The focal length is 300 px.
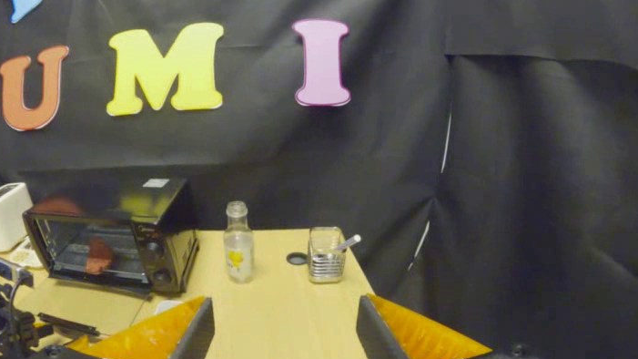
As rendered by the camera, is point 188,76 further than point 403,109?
No

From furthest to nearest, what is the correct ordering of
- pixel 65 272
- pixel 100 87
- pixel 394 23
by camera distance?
pixel 394 23 → pixel 100 87 → pixel 65 272

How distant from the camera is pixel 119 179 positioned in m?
0.683

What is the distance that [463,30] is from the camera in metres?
0.720

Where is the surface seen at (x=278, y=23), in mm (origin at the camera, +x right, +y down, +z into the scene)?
(-99, -505, 710)

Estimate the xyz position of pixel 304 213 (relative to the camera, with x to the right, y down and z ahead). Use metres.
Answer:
(-0.044, 0.119, 0.887)

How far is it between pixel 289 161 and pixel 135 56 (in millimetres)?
583

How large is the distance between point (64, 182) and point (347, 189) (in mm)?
893

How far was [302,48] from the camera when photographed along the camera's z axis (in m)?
0.745

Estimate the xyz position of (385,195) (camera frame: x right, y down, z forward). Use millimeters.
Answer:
(217, 57, 925)

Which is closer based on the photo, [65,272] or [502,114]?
[65,272]

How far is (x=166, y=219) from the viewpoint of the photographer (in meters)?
0.442

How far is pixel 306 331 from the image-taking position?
16.64 inches

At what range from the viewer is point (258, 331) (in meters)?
0.412

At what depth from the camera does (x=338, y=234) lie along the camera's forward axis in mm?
615

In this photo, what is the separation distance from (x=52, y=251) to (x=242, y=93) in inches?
26.22

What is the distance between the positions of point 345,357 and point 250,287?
0.828ft

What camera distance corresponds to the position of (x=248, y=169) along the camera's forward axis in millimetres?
811

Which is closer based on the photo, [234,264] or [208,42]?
[234,264]

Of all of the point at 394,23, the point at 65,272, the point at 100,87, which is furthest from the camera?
the point at 394,23

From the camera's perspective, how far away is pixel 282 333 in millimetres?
412

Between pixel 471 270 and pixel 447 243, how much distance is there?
0.477 ft

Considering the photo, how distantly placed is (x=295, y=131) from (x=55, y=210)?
0.650 m
